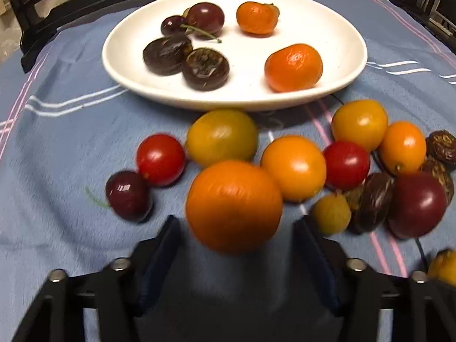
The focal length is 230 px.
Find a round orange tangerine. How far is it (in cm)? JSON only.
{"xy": [233, 205], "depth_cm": 9.2}
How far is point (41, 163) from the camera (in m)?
0.131
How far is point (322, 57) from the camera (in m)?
0.198
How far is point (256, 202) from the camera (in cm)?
9.5
